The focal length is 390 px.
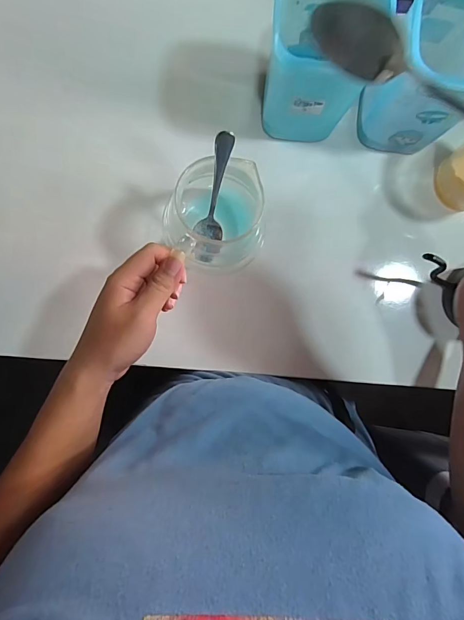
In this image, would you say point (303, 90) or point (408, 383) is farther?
point (408, 383)

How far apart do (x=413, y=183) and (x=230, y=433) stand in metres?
0.362

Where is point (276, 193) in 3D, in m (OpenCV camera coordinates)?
(0.051, -0.134, 0.437)

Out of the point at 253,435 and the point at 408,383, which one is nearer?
the point at 253,435

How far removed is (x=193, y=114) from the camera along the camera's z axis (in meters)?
0.451

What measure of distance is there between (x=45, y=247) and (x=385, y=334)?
15.88 inches

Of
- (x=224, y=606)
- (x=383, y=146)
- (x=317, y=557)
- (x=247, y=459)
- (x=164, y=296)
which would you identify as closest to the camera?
(x=224, y=606)

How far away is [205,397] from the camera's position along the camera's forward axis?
1.133 feet

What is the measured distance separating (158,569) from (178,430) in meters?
0.127

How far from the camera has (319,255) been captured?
44.3 centimetres

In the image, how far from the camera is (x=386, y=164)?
1.480 feet

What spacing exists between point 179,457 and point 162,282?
0.134 metres

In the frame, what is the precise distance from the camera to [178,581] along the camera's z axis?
0.587ft

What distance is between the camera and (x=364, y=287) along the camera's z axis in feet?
1.468

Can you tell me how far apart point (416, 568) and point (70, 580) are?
6.49 inches

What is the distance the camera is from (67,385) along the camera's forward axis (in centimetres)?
31.4

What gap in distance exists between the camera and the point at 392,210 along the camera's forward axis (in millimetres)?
451

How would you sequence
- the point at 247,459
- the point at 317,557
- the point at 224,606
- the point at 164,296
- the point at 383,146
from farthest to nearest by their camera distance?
the point at 383,146 → the point at 164,296 → the point at 247,459 → the point at 317,557 → the point at 224,606

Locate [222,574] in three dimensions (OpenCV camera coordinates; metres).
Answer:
(-0.004, 0.121, 0.183)

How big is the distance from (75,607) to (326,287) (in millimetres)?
362

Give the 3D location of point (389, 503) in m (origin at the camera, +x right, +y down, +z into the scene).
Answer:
(0.094, 0.116, 0.236)

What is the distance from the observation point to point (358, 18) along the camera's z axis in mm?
225

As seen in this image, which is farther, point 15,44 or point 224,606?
point 15,44
